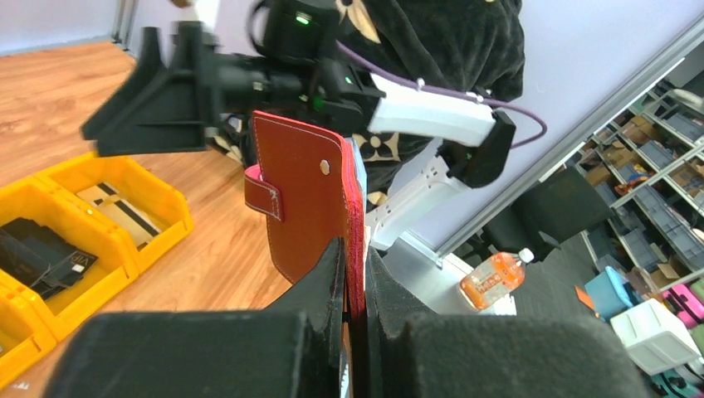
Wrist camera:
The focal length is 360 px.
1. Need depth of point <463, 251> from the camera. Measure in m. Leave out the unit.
2.675
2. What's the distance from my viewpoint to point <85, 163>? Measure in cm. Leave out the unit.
52.9
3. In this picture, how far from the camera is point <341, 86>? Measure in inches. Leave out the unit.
14.6
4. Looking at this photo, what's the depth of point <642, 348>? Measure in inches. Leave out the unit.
118.3
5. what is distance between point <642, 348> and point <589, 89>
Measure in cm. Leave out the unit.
333.0
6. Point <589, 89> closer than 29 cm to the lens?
no
